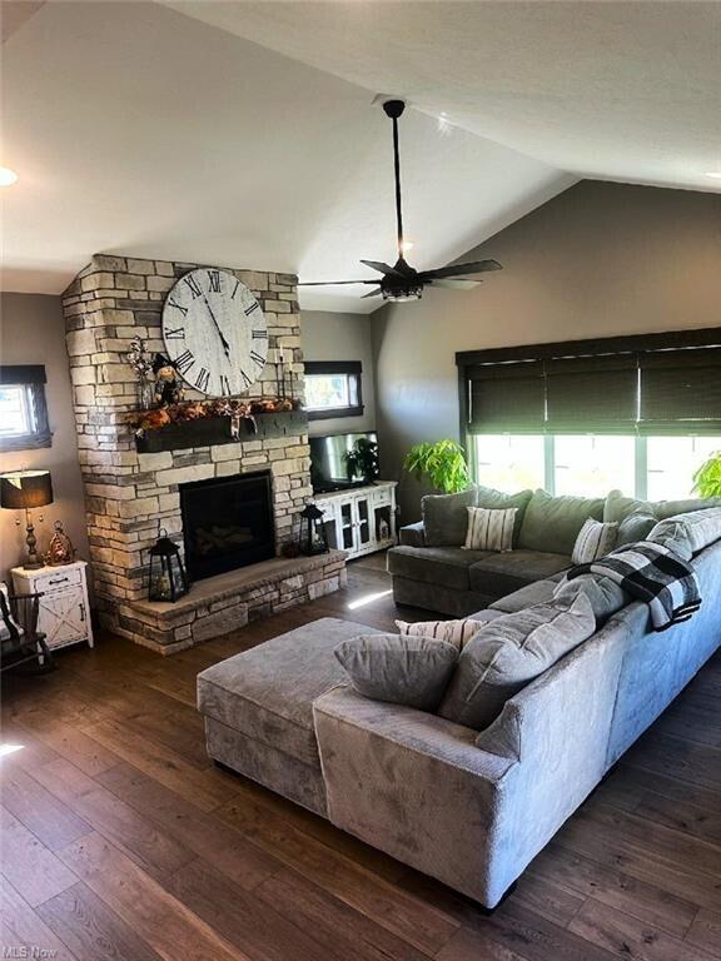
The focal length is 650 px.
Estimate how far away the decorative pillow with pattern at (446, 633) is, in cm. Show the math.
Edges: (395, 625), (486, 622)
Real size ≈ 38.4 cm
Apparent size = √((486 - 395)² + (625 - 622)²) = 91 px
Distance = focal length × real size / apparent size = 650 × 38.4 / 91 = 274.3 cm
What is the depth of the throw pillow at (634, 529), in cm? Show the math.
Edges: (617, 533), (656, 522)
Real size ≈ 27.5 cm
Apparent size = √((656 - 617)² + (533 - 522)²) = 41 px
Distance = focal length × real size / apparent size = 650 × 27.5 / 41 = 436.0 cm
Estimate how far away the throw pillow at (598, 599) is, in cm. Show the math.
Edges: (562, 578), (617, 612)
Real size ≈ 28.6 cm
Apparent size = √((617 - 562)² + (612 - 578)²) = 65 px
Distance = focal length × real size / apparent size = 650 × 28.6 / 65 = 286.0 cm
